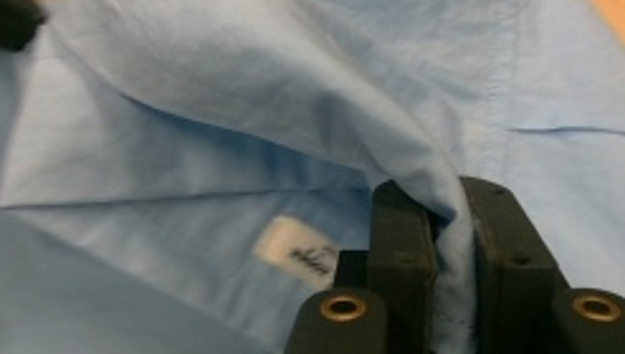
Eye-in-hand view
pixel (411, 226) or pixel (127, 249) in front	pixel (411, 226)
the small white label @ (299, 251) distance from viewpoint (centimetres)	15.2
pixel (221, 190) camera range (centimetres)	16.4
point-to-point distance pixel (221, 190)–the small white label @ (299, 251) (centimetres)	3.0
